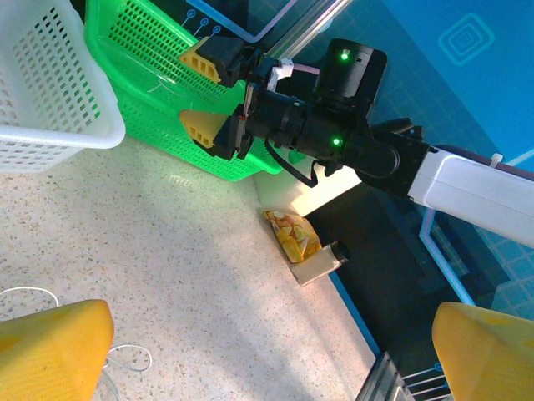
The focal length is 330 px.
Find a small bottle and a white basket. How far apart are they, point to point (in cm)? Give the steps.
Small bottle: pixel (325, 261), depth: about 57.8 cm
White basket: pixel (58, 100), depth: about 35.6 cm
Offset across the image: about 40.0 cm
Depth offset = 57.8 - 35.6 = 22.2 cm
Distance = sqrt(offset across the image^2 + depth offset^2) = sqrt(40.0^2 + 22.2^2) = 45.7 cm
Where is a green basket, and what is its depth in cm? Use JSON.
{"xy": [136, 43], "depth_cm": 54.8}
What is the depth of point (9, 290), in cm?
27.4
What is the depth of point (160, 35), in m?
0.552
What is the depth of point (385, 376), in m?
0.661
